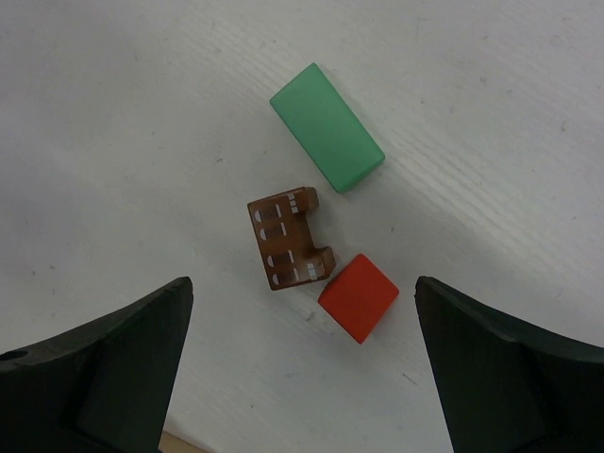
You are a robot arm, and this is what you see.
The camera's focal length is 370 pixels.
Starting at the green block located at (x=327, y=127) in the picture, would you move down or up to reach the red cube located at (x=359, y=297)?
down
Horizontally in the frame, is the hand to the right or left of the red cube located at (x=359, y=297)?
left
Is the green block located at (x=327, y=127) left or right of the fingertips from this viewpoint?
right
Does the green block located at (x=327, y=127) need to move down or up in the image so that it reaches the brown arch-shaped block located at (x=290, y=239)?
down
